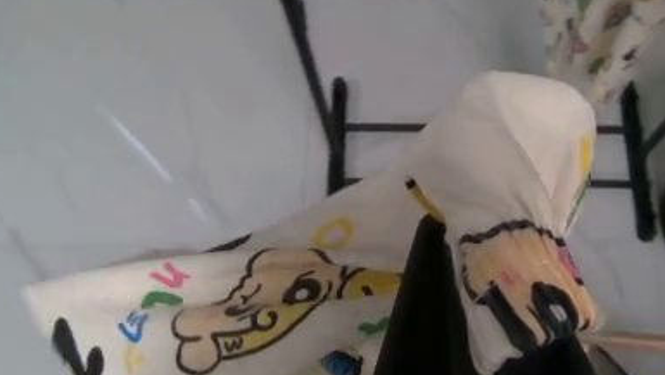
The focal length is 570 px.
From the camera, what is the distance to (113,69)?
141.5 cm

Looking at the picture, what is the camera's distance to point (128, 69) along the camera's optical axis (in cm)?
141.2

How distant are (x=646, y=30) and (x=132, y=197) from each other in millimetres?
1060

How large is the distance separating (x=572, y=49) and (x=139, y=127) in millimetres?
961

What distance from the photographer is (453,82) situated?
1.33m

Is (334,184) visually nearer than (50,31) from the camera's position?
Yes

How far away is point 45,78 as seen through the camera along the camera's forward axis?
141.8 centimetres

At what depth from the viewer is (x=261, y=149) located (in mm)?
1314

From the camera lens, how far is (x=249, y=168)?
1299 mm

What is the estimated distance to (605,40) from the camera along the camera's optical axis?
73.1 cm

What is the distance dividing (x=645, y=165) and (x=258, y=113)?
89.2 centimetres

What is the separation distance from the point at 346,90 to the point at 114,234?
1.953ft

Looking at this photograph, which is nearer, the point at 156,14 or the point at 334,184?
the point at 334,184

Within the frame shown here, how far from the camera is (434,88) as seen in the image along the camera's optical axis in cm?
132.8

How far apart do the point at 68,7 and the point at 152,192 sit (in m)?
0.54

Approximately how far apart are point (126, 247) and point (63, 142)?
30.0cm

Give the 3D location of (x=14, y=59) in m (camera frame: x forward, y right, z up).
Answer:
(1.440, -0.727, 0.292)

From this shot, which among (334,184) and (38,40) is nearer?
(334,184)

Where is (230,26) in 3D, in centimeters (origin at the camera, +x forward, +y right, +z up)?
(143.8, -23.7, 38.5)

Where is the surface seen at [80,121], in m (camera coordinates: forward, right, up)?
(1.369, -0.559, 0.143)

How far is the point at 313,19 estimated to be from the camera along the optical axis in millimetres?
1431
